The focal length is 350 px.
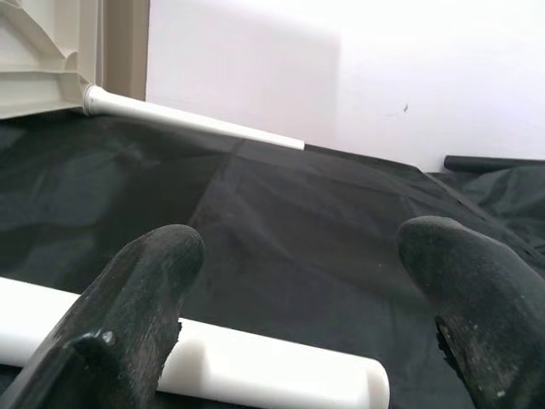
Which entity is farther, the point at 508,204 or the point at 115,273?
the point at 508,204

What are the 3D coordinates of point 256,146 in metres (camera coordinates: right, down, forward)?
(-0.026, -0.085, 0.574)

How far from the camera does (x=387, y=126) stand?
0.71 metres

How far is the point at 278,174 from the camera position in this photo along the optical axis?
1.511ft

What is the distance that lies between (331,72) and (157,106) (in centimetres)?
35.1

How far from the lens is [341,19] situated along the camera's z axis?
66.0 cm

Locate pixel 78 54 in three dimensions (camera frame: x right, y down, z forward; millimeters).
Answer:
(-295, -218, 526)

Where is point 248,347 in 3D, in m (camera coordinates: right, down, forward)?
(-0.011, 0.067, 0.154)

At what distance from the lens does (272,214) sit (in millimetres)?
341

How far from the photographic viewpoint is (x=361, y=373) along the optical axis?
0.15 metres

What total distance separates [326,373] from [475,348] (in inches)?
3.78

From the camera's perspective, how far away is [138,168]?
389 mm

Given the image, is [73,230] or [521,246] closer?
[73,230]

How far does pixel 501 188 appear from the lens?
55.4cm

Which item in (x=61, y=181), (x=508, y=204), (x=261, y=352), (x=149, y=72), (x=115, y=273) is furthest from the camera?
(x=149, y=72)

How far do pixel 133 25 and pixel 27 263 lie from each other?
0.60 m

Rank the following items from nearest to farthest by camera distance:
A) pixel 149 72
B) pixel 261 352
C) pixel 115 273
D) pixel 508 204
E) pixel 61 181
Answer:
pixel 115 273
pixel 261 352
pixel 61 181
pixel 508 204
pixel 149 72

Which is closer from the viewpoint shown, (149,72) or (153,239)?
(153,239)

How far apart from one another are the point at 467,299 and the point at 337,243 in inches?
9.44

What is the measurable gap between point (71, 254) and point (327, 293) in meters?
0.17

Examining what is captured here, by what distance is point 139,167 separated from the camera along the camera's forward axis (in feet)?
1.29

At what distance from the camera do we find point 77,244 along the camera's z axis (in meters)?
0.23

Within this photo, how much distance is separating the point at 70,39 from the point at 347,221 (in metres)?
0.47
